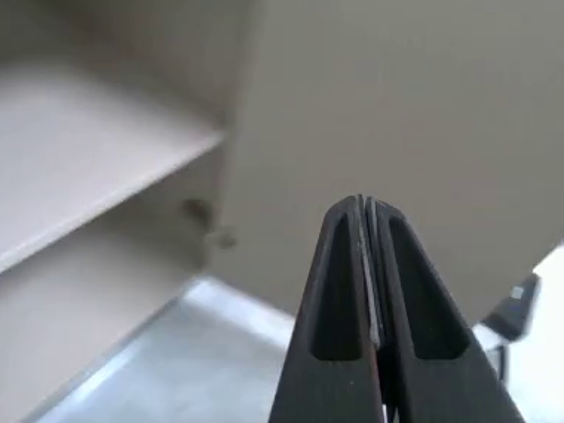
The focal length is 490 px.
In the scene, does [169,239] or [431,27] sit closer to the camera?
[431,27]

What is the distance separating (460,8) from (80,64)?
446 millimetres

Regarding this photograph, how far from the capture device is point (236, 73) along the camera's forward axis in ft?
1.94

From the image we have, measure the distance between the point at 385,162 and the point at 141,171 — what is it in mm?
259

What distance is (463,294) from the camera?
572mm

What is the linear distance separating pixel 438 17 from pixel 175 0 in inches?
12.87

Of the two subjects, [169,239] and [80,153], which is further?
[169,239]

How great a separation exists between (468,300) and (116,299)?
515 millimetres

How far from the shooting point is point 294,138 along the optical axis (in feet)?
1.86

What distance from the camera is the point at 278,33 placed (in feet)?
1.63

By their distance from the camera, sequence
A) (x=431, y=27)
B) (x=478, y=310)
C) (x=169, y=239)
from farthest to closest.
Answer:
1. (x=169, y=239)
2. (x=478, y=310)
3. (x=431, y=27)

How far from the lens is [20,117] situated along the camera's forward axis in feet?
1.74

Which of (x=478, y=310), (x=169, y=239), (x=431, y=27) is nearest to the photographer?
(x=431, y=27)

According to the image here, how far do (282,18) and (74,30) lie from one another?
1.030 ft

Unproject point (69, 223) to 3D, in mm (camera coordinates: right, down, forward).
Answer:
(-196, 12, 468)

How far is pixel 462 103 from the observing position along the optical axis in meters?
0.43

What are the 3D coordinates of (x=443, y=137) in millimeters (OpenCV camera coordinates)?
(156, -72, 461)

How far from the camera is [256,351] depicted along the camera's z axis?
0.85m

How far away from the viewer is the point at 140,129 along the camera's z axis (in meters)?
0.57

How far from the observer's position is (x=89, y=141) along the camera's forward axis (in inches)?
21.26

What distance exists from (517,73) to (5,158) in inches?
18.66

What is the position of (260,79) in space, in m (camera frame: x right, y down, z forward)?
(-0.022, -0.143, 0.541)
